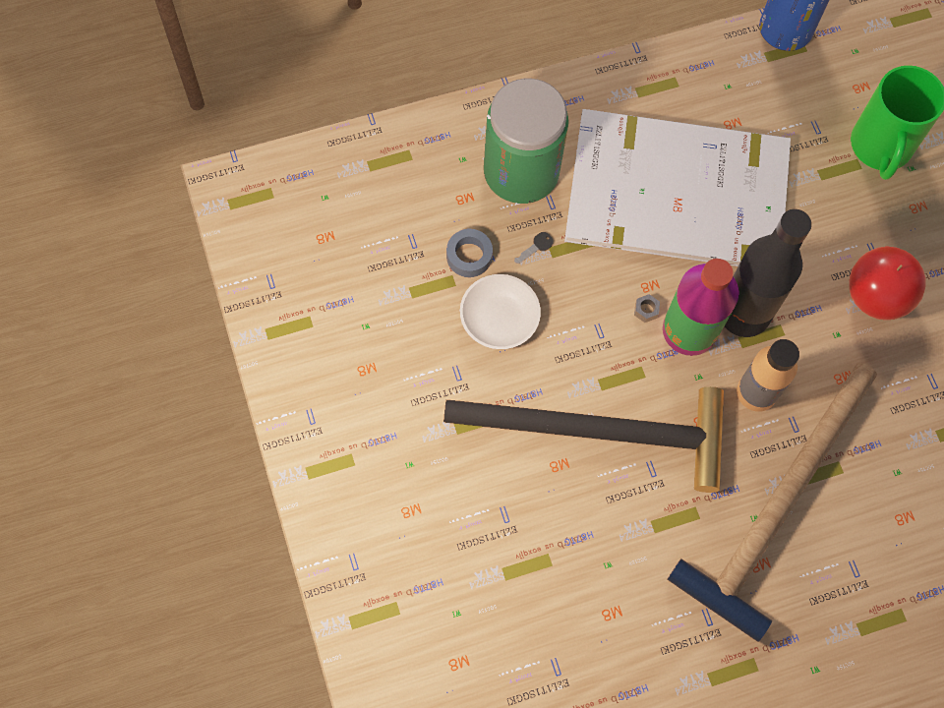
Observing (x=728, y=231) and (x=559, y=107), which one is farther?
(x=728, y=231)

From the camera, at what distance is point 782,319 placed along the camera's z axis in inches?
59.75

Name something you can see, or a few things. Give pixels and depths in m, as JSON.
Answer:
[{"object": "jar", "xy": [525, 141], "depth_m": 1.429}, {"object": "nut", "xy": [650, 302], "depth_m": 1.513}]

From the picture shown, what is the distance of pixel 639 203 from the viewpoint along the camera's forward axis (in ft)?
5.080

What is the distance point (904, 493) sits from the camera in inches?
57.19

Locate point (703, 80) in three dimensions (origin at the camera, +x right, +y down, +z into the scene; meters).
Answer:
(0.276, -0.326, 1.620)

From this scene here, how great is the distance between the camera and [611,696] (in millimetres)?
1373

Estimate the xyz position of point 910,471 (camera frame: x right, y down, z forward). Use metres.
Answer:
(0.470, 0.126, 1.461)

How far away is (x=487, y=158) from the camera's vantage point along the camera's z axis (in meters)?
1.513

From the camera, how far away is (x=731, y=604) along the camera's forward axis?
54.38 inches

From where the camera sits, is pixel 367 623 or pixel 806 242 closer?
pixel 367 623

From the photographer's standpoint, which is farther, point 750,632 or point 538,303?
point 538,303

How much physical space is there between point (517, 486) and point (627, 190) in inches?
14.50

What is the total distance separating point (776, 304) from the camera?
142.3cm

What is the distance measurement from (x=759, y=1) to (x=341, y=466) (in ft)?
5.617

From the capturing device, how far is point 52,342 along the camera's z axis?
2.471 meters

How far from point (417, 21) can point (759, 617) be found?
66.26 inches

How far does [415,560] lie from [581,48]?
1558 mm
